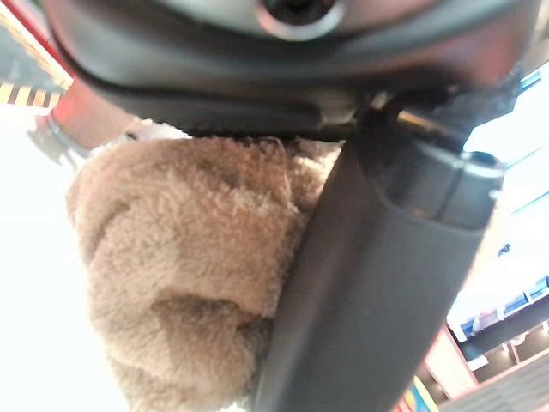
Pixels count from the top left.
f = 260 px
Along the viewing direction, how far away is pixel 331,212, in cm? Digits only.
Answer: 6
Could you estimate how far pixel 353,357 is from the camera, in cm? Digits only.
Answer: 7
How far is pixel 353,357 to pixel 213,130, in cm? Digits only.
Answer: 7
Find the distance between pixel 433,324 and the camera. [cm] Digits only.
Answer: 6
